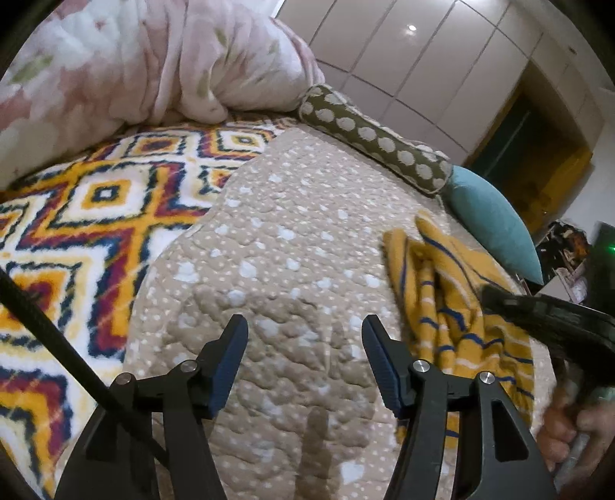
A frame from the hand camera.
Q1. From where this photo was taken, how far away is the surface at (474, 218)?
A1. Roughly 480 mm.

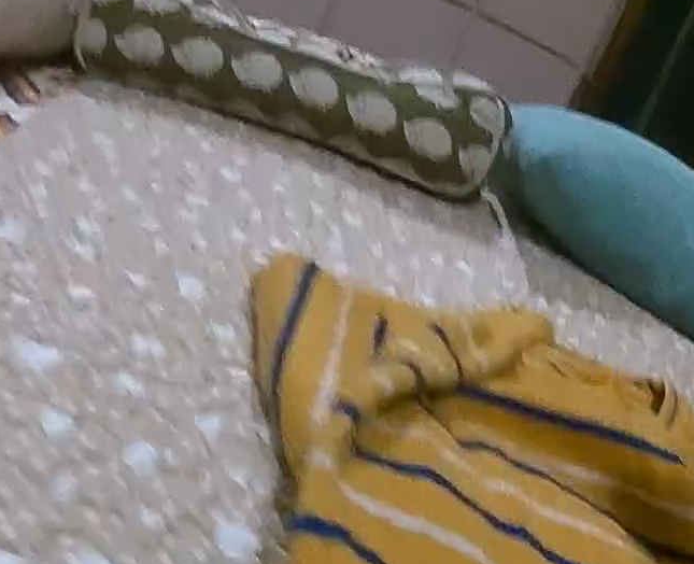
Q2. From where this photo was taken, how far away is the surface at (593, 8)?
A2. Roughly 2062 mm.

